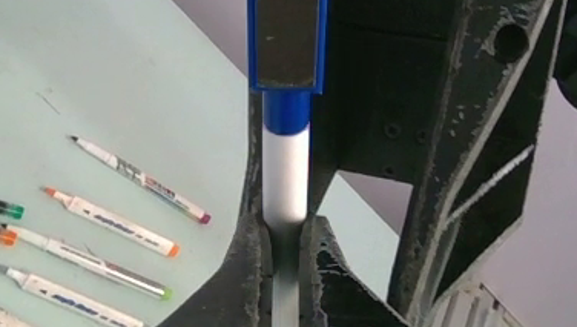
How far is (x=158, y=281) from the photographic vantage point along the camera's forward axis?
20.28 inches

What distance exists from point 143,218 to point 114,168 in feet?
0.164

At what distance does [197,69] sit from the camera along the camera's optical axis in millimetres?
702

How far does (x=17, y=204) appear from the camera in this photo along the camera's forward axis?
0.468 meters

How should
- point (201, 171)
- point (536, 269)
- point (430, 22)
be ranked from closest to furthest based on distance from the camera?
1. point (430, 22)
2. point (201, 171)
3. point (536, 269)

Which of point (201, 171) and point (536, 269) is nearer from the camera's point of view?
point (201, 171)

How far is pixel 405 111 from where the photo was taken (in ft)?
0.644

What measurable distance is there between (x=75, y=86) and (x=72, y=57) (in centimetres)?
3.5

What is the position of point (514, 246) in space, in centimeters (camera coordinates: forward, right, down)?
(77.3, 26.7, 9.7)

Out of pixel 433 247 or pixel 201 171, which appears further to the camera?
pixel 201 171

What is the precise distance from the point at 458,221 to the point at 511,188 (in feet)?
0.078

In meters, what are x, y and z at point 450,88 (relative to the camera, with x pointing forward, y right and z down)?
(0.152, 0.038, -0.017)

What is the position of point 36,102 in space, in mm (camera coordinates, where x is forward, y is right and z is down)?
(539, -205, -50)

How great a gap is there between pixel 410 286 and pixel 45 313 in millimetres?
358

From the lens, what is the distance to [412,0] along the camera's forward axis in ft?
0.583

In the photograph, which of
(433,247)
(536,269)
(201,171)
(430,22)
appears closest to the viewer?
(433,247)

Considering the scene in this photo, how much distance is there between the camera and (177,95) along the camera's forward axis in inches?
25.90

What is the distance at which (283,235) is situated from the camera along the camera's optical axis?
0.425 feet

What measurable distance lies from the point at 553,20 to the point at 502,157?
0.124ft

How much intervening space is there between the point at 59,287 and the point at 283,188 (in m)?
0.366

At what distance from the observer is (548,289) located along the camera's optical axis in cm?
78.1

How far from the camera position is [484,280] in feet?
2.651

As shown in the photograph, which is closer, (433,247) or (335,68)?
(433,247)
